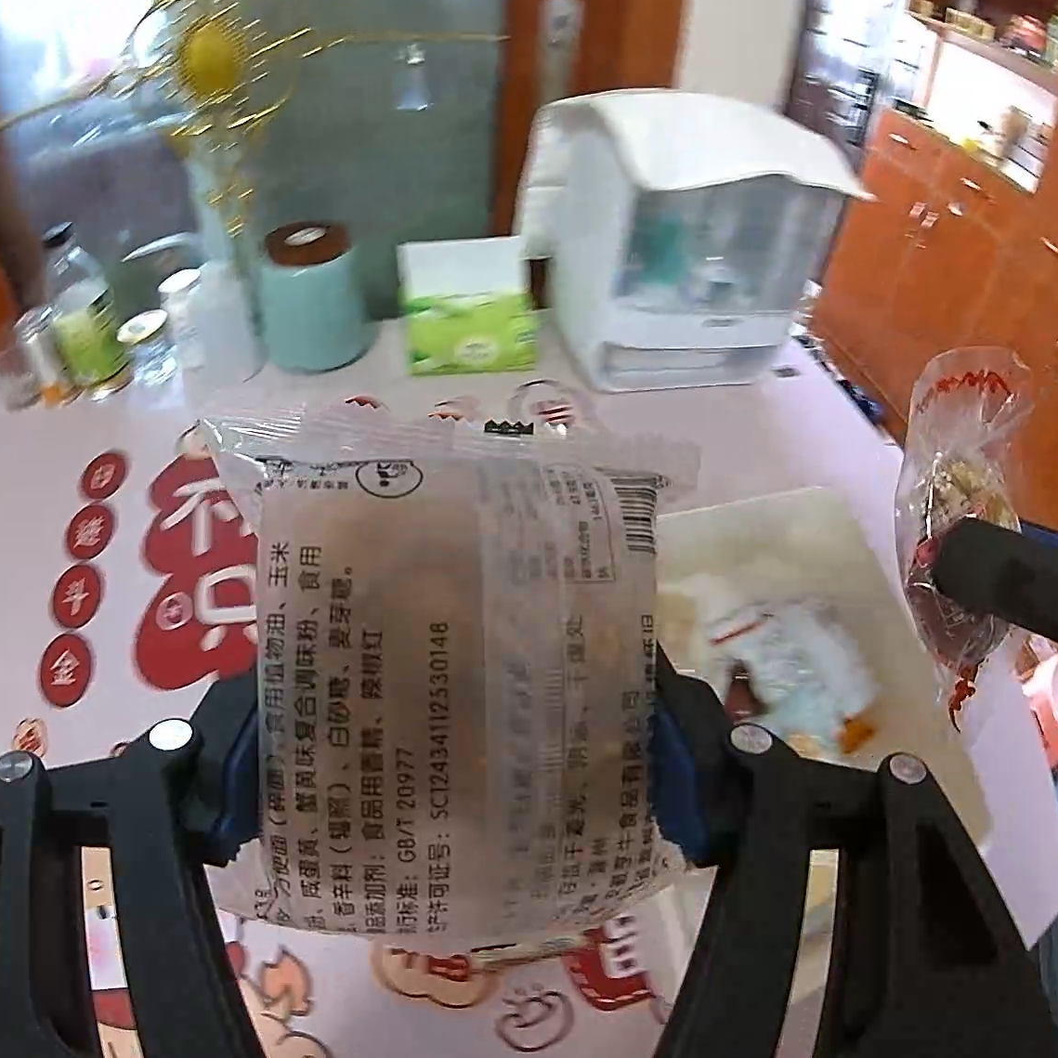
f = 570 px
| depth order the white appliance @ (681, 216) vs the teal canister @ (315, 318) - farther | The teal canister |
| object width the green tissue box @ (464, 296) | 13 centimeters |
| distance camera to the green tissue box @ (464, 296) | 55 centimeters |
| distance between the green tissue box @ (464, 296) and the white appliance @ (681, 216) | 23 centimeters |
